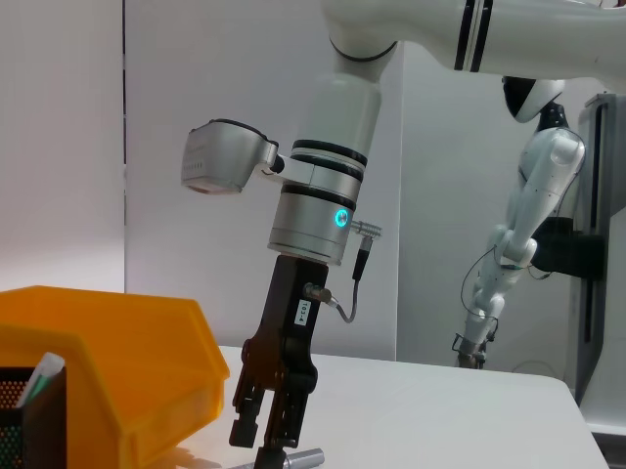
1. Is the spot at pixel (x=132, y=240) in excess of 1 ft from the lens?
yes
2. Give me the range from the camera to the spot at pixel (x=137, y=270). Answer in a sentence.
The camera's distance to the spot at pixel (x=137, y=270) comes out to 2.9 ft.
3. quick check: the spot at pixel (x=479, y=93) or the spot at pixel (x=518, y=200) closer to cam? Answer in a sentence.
Between the spot at pixel (x=479, y=93) and the spot at pixel (x=518, y=200), the one more in the foreground is the spot at pixel (x=518, y=200).
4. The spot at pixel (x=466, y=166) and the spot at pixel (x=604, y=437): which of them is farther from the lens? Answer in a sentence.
Between the spot at pixel (x=466, y=166) and the spot at pixel (x=604, y=437), the greater distance from the camera belongs to the spot at pixel (x=466, y=166).
